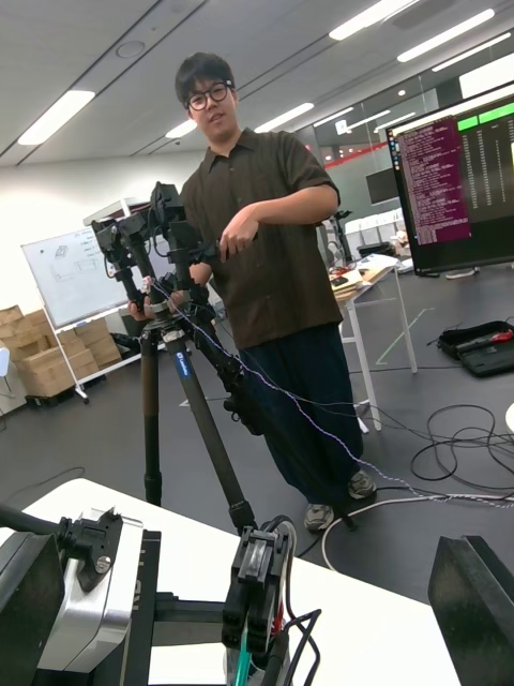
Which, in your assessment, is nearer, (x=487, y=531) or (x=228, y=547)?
(x=228, y=547)

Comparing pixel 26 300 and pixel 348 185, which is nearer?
pixel 26 300

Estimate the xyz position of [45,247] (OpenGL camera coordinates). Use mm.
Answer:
(-1973, 933, -4017)

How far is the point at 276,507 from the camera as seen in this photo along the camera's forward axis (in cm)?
186.6

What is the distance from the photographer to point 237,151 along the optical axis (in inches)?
45.98

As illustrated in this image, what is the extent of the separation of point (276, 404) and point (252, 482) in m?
0.901

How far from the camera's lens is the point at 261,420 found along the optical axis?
1.037 metres

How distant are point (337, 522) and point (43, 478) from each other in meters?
2.128

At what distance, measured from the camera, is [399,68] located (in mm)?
4839

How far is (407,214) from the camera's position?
5.376 ft

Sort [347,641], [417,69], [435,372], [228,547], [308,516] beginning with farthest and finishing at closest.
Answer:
1. [417,69]
2. [435,372]
3. [308,516]
4. [228,547]
5. [347,641]

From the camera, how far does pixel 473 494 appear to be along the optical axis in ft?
4.803

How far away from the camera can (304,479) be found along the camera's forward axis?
156.1 cm

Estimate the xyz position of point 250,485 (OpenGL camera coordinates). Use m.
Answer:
(-0.005, -0.700, -2.090)

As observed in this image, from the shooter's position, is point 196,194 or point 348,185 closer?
point 196,194

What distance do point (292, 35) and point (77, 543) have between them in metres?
4.470

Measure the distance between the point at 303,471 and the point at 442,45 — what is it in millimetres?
5298

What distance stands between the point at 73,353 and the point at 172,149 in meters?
3.067

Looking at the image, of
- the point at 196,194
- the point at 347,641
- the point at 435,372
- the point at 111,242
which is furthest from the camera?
the point at 435,372

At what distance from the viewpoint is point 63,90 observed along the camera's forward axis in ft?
11.375

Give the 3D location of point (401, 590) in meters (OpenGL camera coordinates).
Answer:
(0.437, -0.716, -1.214)

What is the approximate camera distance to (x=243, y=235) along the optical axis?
3.087 feet

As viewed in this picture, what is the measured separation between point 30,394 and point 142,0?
3.672 metres
